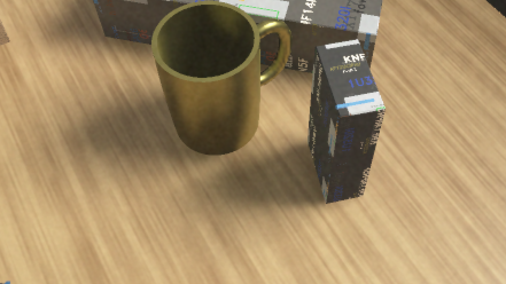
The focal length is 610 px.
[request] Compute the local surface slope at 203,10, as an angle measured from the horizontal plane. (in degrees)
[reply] 89°
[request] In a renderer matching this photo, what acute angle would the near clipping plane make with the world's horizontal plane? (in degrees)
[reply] 31°
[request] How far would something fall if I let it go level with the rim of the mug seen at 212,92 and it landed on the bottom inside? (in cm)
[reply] 8.9cm
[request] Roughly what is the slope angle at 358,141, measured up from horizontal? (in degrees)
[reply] 90°
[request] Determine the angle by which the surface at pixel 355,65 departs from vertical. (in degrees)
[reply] 90°
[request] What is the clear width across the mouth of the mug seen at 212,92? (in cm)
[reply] 6.3cm
